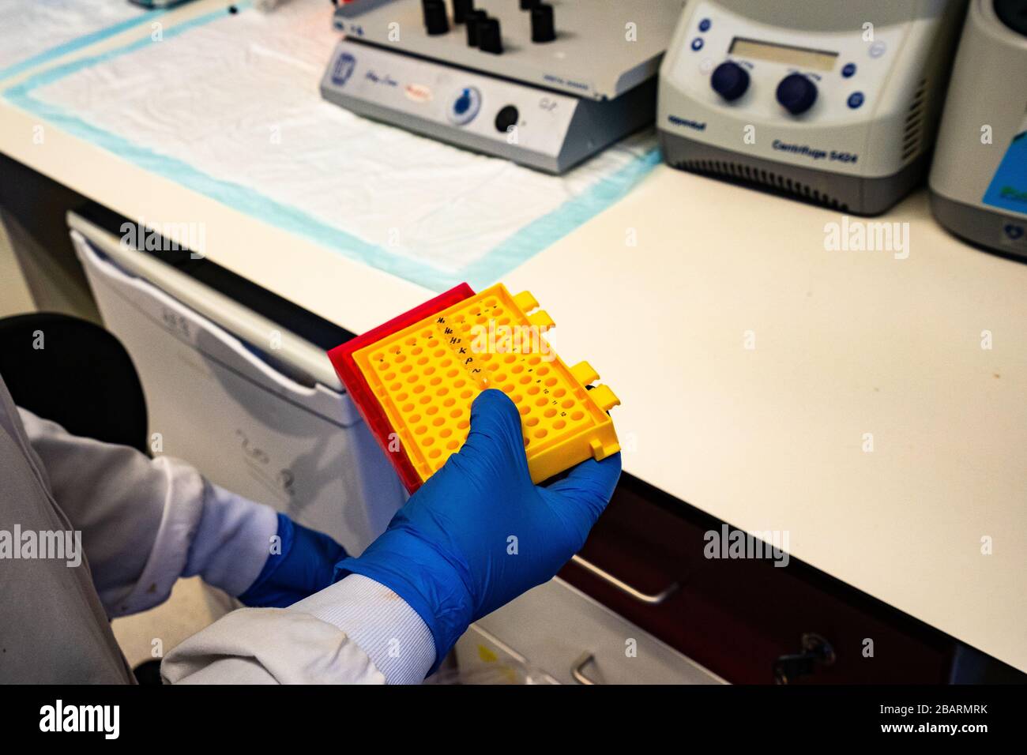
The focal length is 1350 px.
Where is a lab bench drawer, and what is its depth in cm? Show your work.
Location: (745, 602)
Endpoints: (588, 543), (948, 676)
Span in the image = √((948 - 588)² + (676 - 543)²) = 384 px
Actual span ≈ 32.3 cm
Depth = focal length · actual span / span in the image = 1350 · 32.3 / 384 = 113.6 cm
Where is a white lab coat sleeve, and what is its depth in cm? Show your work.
Location: (312, 642)
Endpoints: (164, 659), (427, 629)
Span in the image = √((427 - 164)² + (659 - 629)²) = 265 px
Actual span ≈ 17.6 cm
Depth = focal length · actual span / span in the image = 1350 · 17.6 / 265 = 89.7 cm
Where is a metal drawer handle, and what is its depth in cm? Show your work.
Location: (626, 586)
Endpoints: (571, 560), (666, 599)
Span in the image = √((666 - 571)² + (599 - 560)²) = 103 px
Actual span ≈ 9.0 cm
Depth = focal length · actual span / span in the image = 1350 · 9.0 / 103 = 118.0 cm
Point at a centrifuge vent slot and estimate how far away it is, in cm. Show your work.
Location: (761, 181)
Endpoints: (675, 164), (848, 205)
Span in the image = √((848 - 675)² + (205 - 164)²) = 178 px
Actual span ≈ 17.9 cm
Depth = focal length · actual span / span in the image = 1350 · 17.9 / 178 = 135.8 cm
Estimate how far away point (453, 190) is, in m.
1.410
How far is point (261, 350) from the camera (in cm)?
136.5
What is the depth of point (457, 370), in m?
1.028
